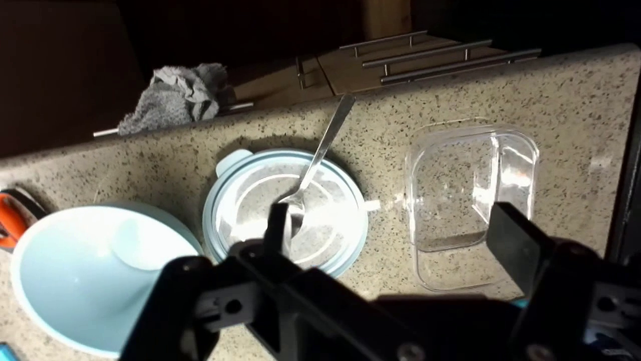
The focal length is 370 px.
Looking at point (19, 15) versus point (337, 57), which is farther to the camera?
point (337, 57)

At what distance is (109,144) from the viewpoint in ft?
1.27

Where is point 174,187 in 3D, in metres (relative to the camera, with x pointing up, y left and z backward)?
(-0.007, 0.165, -0.409)

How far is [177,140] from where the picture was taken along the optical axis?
38.8 cm

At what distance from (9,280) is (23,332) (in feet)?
0.27

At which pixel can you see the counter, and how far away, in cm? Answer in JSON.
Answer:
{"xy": [383, 137], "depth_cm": 40.4}

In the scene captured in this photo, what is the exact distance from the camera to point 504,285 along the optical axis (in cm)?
50.2

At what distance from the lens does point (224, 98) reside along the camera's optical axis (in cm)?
52.0

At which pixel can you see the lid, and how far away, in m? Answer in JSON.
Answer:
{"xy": [243, 196], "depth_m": 0.417}

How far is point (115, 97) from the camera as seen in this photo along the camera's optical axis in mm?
903

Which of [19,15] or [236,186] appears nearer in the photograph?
[236,186]

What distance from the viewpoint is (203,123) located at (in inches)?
15.47

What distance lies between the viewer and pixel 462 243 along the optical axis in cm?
46.9

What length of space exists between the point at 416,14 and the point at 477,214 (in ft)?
2.90

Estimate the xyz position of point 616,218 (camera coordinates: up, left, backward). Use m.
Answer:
(-0.048, -0.376, -0.471)

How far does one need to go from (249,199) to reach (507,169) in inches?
11.75

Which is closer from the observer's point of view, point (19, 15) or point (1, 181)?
point (1, 181)

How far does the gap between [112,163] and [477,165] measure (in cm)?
40.4

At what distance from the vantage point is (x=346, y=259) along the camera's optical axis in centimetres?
46.2
